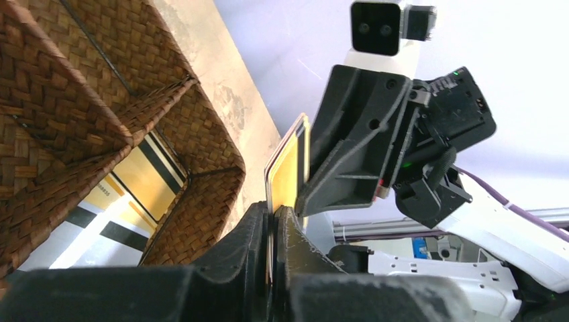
How far does the surface at column 520, row 196 lie from the point of view of this shot? Answer in a sentence.

It's roughly 657 millimeters from the lens.

Give the range difference of the surface at column 312, row 220 relative to the surface at column 495, row 251. Tell me briefly.

About 340 millimeters further away.

How much extra depth does the surface at column 528, row 162 have over the surface at column 540, row 88? Answer in a sentence.

That's about 104 millimeters.

please estimate depth for the surface at column 279, row 198
Tell me briefly.

Approximately 139 millimeters.

depth of the surface at column 164, row 109
Tell me briefly.

212 millimeters or so.

What's the distance between the surface at column 540, row 88 and the surface at column 520, row 196? Tell me briefly.

Just about 284 millimeters.

If you stretched a string from the surface at column 528, row 162 straight to the surface at column 495, row 251, how long would it be? Tell me briefly.

363 millimeters

